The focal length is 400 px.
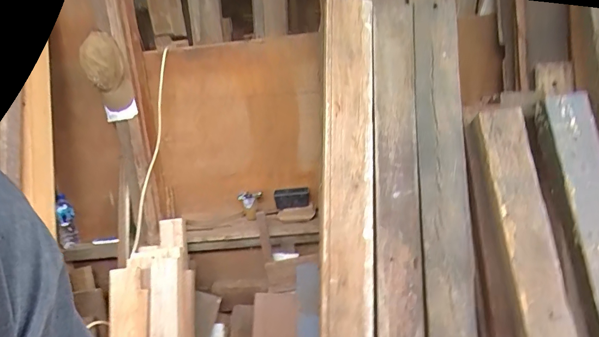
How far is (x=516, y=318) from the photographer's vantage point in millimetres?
993

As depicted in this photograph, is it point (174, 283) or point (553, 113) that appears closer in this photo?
point (553, 113)

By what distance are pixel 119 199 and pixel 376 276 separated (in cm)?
98.9

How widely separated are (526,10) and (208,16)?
1.45 meters

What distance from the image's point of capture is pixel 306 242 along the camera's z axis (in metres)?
1.53

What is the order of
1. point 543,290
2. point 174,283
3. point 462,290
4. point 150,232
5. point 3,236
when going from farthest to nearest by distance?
1. point 150,232
2. point 174,283
3. point 462,290
4. point 543,290
5. point 3,236

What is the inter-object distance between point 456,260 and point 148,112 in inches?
42.98

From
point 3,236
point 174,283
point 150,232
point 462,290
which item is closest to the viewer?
point 3,236

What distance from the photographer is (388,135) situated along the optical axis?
1.10m

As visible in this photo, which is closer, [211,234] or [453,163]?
[453,163]

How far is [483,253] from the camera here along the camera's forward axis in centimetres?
105.8

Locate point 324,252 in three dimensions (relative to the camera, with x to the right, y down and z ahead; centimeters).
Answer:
(6.7, 22.8, 109.3)

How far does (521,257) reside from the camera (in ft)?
3.20

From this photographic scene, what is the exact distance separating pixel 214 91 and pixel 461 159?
0.84 metres

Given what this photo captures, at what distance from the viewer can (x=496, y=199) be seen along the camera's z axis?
103.9 centimetres

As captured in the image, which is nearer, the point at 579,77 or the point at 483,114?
the point at 483,114

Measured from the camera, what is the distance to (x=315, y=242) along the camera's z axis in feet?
4.98

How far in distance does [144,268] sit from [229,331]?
0.44m

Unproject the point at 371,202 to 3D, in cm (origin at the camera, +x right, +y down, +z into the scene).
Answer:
(19.9, 9.2, 110.9)

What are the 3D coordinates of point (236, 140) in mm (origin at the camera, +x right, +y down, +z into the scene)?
(-226, -101, 1446)

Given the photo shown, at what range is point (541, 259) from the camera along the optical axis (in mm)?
964

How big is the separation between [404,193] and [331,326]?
1.328 feet

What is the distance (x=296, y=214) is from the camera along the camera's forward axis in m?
1.51
